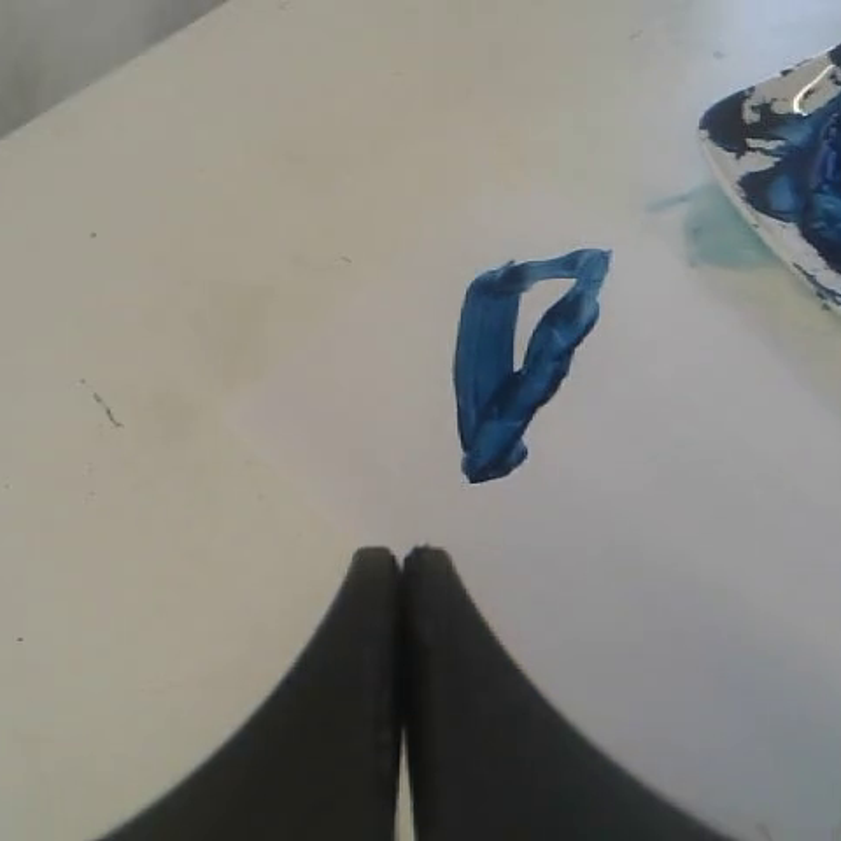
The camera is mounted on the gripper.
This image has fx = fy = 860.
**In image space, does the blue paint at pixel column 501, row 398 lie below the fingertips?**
No.

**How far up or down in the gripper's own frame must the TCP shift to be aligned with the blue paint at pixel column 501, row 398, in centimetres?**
It's 7.2 cm down in the gripper's frame.

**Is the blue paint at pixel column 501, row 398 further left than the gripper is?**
no

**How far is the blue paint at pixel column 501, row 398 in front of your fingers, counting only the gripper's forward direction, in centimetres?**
Around 26.1 cm to go.

